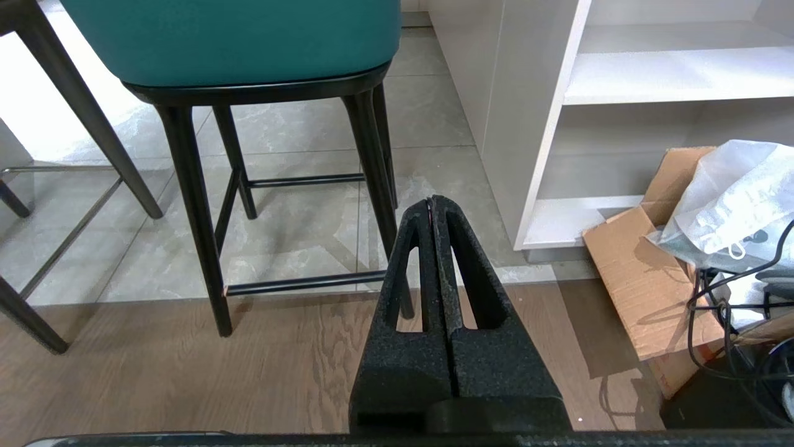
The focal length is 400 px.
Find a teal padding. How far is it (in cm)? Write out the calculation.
Location: (166, 42)
Opposite edges: (89, 43), (398, 43)
Size in pixels = 398 - 89 = 309 px
Actual size ≈ 34.8 cm
Depth = focal length · actual size / size in pixels = 400 · 34.8 / 309 = 45.0 cm
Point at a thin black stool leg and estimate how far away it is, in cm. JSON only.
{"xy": [175, 115], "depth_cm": 55.5}
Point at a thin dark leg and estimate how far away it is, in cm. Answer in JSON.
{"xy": [230, 131], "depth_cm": 88.5}
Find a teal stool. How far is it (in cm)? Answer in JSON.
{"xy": [216, 53], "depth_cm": 44.1}
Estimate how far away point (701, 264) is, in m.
0.672
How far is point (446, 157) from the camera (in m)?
1.310
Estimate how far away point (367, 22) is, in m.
0.452
